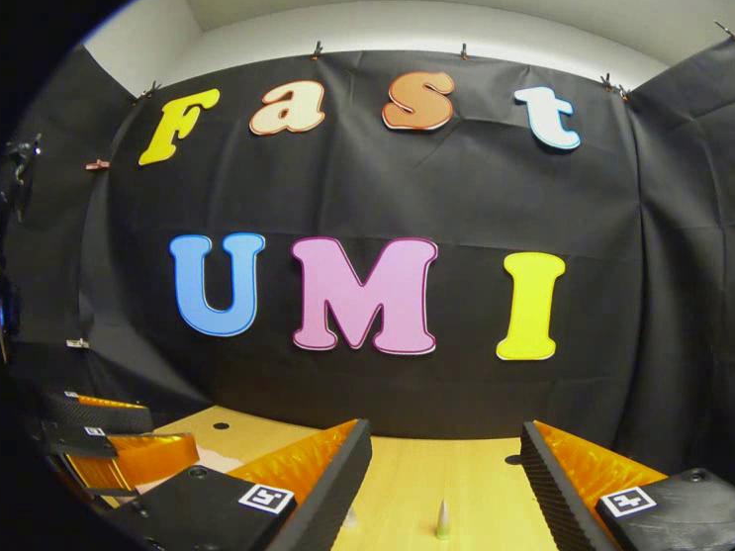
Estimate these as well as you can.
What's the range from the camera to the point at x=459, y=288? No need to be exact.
29 inches
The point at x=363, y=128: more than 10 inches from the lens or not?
yes
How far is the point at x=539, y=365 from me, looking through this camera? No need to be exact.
27 inches
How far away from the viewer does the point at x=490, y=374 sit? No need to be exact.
28 inches
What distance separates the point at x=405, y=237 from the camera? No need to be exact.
30 inches
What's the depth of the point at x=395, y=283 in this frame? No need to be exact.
29 inches
